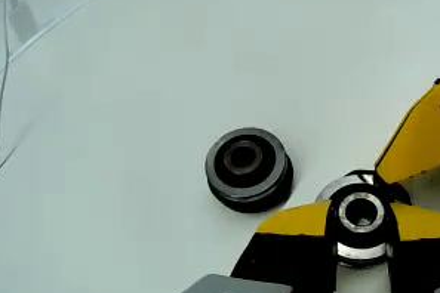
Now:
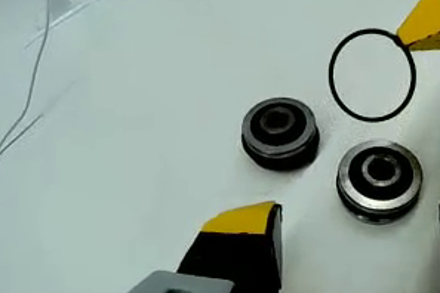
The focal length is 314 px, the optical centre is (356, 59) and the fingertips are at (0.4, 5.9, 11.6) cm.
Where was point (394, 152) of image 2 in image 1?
[375, 190]
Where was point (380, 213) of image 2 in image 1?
[360, 262]
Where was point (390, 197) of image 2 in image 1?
[371, 245]
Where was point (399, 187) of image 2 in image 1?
[381, 232]
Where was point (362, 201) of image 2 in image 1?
[341, 250]
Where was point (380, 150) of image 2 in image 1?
[359, 188]
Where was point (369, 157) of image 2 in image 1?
[347, 197]
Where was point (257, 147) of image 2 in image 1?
[222, 190]
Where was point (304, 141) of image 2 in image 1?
[274, 180]
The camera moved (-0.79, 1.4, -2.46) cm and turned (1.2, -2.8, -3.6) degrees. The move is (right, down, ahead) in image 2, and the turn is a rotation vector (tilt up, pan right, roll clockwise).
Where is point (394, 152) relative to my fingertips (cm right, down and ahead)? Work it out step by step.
Match in image 1: (375, 190)
Lens distortion: too large to triangulate
Depth ~ 15.4 cm
Right of the camera = (x - centre x) * depth / focal length = (394 - 356) * 15.4 / 314 = 1.9 cm
Down from the camera = (y - centre y) * depth / focal length = (152 - 59) * 15.4 / 314 = 4.6 cm
From the fingertips = (right, down, depth) - fingertips = (1.9, 4.6, 15.4) - (0.4, 5.9, 11.6) = (1.5, -1.3, 3.8) cm
Would closing now pinch that exact spot? no
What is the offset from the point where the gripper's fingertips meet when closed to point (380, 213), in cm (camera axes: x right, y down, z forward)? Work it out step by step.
Match in image 1: (360, 262)
Lens distortion: too large to triangulate
Depth ~ 13.3 cm
Right of the camera ~ 1.1 cm
Down from the camera ~ 7.2 cm
From the fingertips = (right, down, depth) - fingertips = (1.1, 7.2, 13.3) - (0.4, 5.9, 11.6) = (0.7, 1.3, 1.7) cm
Would closing now pinch that exact spot? no
